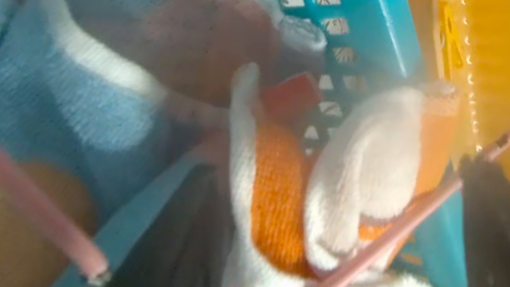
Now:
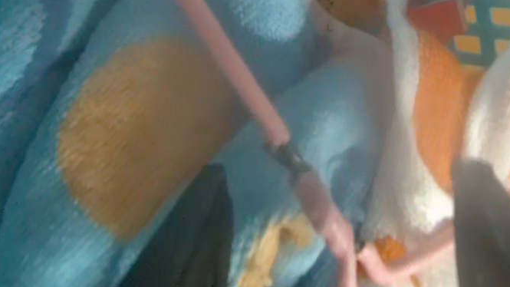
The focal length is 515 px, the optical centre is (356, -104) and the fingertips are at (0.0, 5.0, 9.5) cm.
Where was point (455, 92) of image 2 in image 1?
[294, 175]
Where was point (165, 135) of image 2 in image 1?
[11, 262]
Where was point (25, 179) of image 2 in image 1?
out of view
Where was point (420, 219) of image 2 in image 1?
out of view
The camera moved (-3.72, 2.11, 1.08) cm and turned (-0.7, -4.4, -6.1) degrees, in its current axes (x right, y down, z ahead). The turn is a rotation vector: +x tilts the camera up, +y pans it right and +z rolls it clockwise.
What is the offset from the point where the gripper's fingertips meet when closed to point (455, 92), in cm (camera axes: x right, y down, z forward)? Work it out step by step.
Match in image 1: (294, 175)
Lens distortion: small
Corrected for the turn = (294, 175) rotated by (0.7, 4.4, 6.1) degrees = (306, 159)
Shift in x = 306 - 455 = -149 px
Pixels from centre = 306 - 356 = -50 px
Depth = (focal length * move right - pixels from centre * move ahead) / shift = (515 * (-3.72) - (-50) * 1.08) / (-149) = (-1915.8 - (-54)) / (-149) = -1861.8 / (-149) = 12.5 cm
Right of the camera ≈ 2.4 cm
Down from the camera ≈ 4.5 cm
From the fingertips = (right, down, depth) - fingertips = (2.4, 4.5, 12.5) - (0.0, 5.0, 9.5) = (2.4, -0.5, 3.0) cm
Would closing now pinch that exact spot? no
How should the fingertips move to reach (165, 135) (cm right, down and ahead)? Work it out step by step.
Match in image 1: (11, 262)
Lens distortion: small
Corrected for the turn = (11, 262) rotated by (0.7, 4.4, 6.1) degrees = (34, 201)
Shift in x = 34 - 165 = -131 px
Pixels from centre = 34 - 356 = -322 px
Depth = (focal length * move right - pixels from centre * move ahead) / shift = (515 * (-3.72) - (-322) * 1.08) / (-131) = (-1915.8 - (-347.76)) / (-131) = -1568.04 / (-131) = 12.0 cm
Right of the camera ≈ -4.4 cm
Down from the camera ≈ 5.2 cm
From the fingertips = (right, down, depth) - fingertips = (-4.4, 5.2, 12.0) - (0.0, 5.0, 9.5) = (-4.4, 0.2, 2.5) cm
Would closing now pinch that exact spot? no
